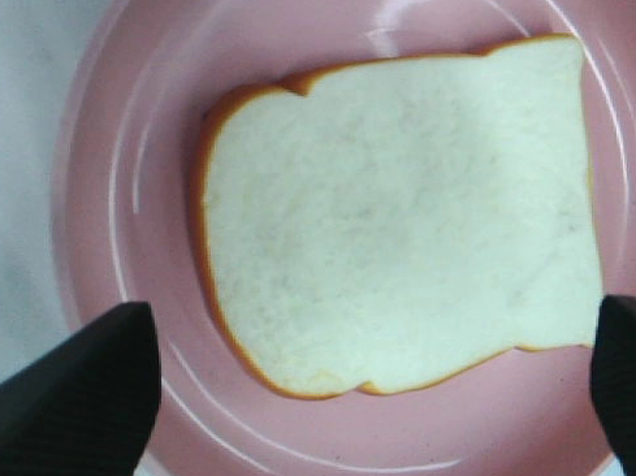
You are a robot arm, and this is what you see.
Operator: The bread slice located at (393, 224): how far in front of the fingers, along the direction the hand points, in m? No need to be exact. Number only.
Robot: 0.07
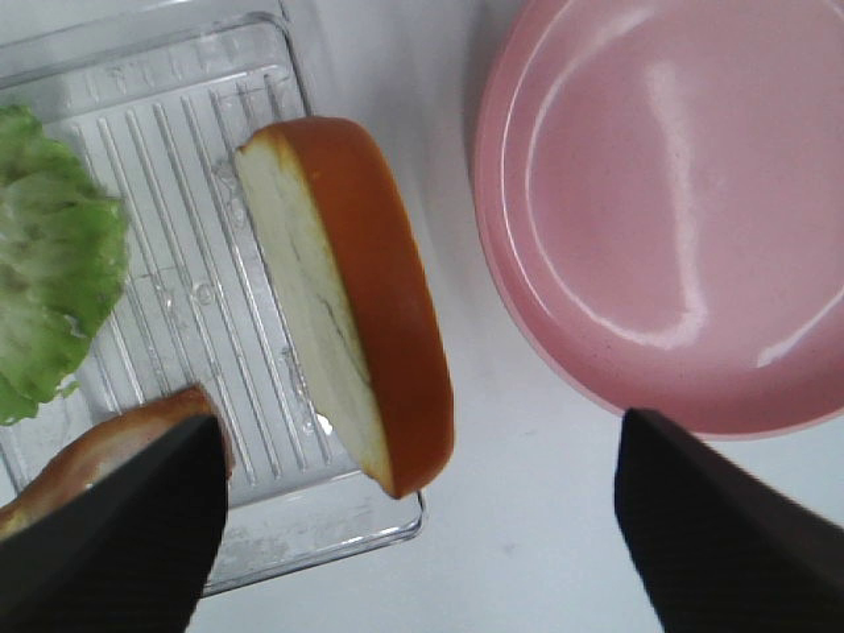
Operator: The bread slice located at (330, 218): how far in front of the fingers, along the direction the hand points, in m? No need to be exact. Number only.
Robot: 0.03
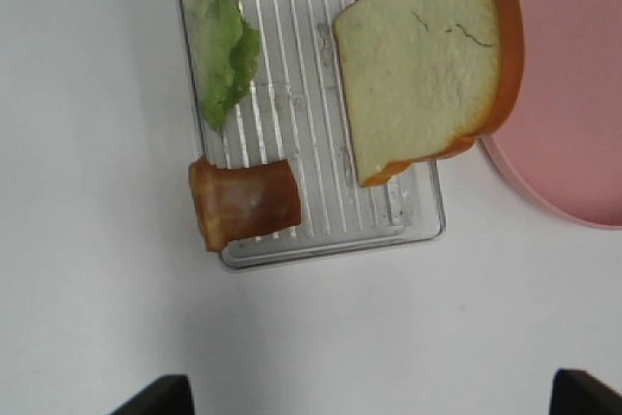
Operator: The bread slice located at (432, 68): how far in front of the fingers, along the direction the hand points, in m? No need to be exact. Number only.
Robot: 0.22
